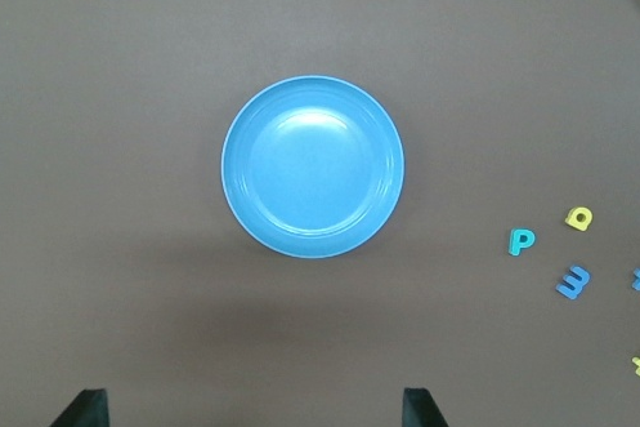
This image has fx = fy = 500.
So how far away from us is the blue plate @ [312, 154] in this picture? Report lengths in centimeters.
56 cm
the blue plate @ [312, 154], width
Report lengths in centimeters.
20 cm
